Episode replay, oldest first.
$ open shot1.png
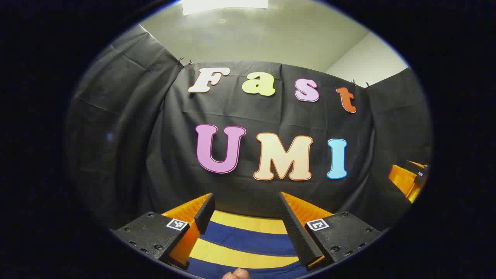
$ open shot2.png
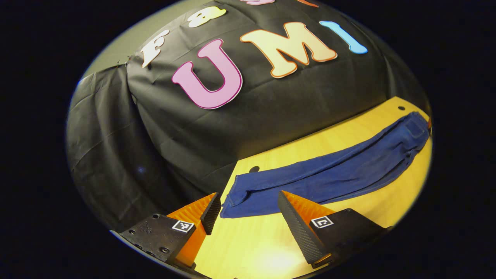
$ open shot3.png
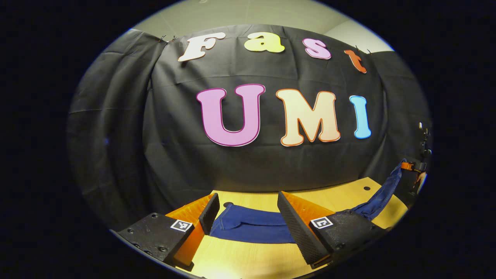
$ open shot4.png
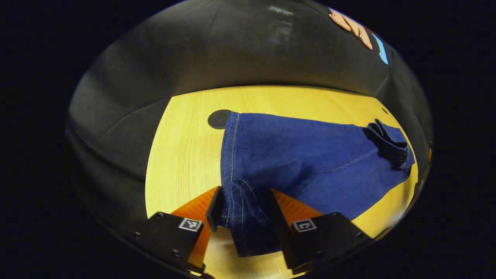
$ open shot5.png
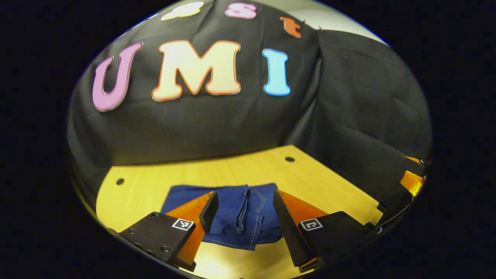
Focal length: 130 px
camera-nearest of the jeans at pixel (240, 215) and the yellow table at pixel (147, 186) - the jeans
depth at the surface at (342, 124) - 23 in
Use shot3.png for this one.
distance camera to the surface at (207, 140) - 22 in
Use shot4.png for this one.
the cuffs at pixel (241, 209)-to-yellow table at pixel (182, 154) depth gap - 2 in
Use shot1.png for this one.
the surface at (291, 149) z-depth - 23 in
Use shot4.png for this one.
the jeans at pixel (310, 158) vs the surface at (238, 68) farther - the surface at (238, 68)
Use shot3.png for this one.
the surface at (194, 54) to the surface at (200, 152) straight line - 24 in
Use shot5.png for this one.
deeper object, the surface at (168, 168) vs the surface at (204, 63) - the surface at (168, 168)
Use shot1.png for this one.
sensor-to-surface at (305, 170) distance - 22 in
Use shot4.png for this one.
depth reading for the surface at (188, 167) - 6 in
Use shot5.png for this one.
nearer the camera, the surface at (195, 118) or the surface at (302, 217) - the surface at (302, 217)
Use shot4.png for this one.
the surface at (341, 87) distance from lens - 13 in
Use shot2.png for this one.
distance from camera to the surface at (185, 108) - 20 in
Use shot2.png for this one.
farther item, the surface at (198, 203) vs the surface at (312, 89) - the surface at (312, 89)
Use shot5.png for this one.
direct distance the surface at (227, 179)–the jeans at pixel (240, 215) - 8 in
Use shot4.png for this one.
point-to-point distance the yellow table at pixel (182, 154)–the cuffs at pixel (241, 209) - 5 in
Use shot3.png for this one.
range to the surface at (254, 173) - 23 in
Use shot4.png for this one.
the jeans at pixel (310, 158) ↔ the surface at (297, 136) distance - 2 in
